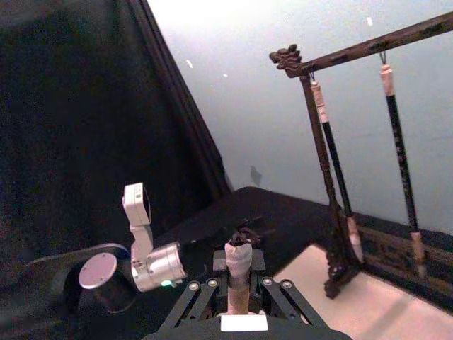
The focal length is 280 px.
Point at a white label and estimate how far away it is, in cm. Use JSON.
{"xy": [230, 322], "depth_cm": 9.4}
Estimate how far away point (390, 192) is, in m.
0.518
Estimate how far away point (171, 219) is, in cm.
101.2
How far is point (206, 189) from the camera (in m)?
1.081
